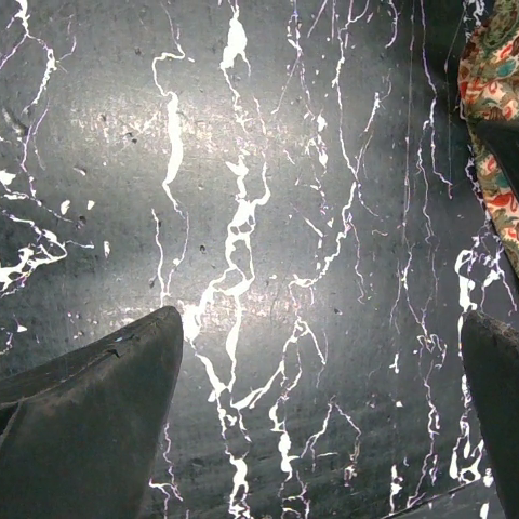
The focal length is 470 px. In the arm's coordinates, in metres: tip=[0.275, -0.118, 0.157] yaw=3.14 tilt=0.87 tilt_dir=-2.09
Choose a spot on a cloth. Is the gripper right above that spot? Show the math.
Cloth: at (516, 42)
Where the gripper would land: (200, 262)
Error right in the picture ≈ 0.173 m
Error up in the picture ≈ 0.129 m
Picture right, in the arm's axes = (cos(yaw), sin(yaw)) = (cos(3.14), sin(3.14)) = (-1.000, 0.002)
Picture up, in the arm's axes = (-sin(yaw), cos(yaw)) = (-0.002, -1.000)
Move = error right · picture right + error up · picture up = 0.173 · (-1.000, 0.002) + 0.129 · (-0.002, -1.000) = (-0.173, -0.129) m
New position = tip + move = (0.275, -0.118) + (-0.173, -0.129) = (0.102, -0.247) m
Distance to move = √((-0.173)² + (-0.129)²) = 0.216 m
Lined up (within 0.02 m)? 0.216 ≥ 0.02, so no
